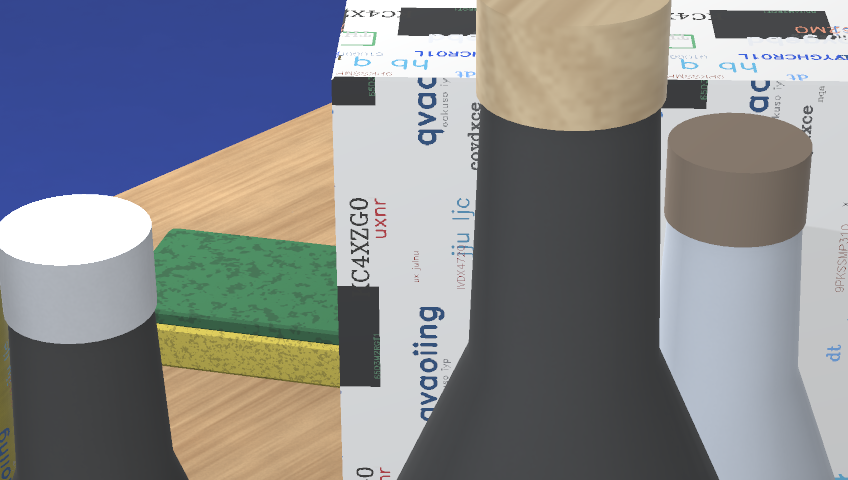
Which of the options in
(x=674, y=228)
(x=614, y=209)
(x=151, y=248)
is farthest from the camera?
(x=674, y=228)

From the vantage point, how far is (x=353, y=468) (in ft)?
1.919

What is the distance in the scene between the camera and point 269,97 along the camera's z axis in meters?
2.725

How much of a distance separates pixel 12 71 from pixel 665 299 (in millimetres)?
2442

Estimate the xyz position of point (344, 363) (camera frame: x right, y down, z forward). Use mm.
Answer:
(-22, 33, 569)

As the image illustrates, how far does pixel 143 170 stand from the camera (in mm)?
2534

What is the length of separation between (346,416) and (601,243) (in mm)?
259

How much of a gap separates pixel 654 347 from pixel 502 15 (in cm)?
6.5

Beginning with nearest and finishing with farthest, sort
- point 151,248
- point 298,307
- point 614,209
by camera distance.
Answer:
1. point 614,209
2. point 151,248
3. point 298,307

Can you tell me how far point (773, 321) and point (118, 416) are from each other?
139mm

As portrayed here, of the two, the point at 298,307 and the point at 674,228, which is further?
the point at 298,307

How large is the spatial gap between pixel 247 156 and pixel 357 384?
41.5cm

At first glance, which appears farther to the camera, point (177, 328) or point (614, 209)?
point (177, 328)

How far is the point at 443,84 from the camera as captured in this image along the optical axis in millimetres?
530

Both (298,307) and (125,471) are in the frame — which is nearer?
(125,471)

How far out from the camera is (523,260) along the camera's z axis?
1.083 feet

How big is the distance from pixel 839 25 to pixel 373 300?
0.144 metres

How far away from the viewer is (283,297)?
0.803m

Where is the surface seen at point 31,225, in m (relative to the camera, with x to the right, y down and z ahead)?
(-0.076, -0.003, 0.407)

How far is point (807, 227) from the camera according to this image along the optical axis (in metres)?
0.545

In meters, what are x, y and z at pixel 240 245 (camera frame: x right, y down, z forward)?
(-0.073, 0.002, 0.842)

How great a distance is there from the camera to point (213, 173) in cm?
95.9

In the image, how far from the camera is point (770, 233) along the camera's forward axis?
0.433m
